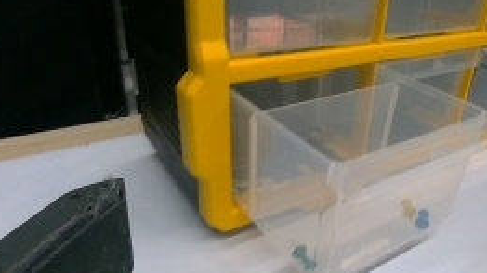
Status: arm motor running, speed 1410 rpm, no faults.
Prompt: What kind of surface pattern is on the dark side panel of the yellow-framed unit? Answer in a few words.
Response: Ridges or fine lines

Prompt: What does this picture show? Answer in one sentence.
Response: A storage unit with a yellow front frame sits on a white surface with a clear plastic drawer pulled open, holding a few small colored pins, while a dark gripper finger shows at the lower left.

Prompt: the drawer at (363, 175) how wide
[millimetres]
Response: 137 mm

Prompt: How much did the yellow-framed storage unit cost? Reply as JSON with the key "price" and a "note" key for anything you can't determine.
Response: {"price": null, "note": "The price can't be told from the photo."}

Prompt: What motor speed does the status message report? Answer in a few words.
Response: 1410 rpm

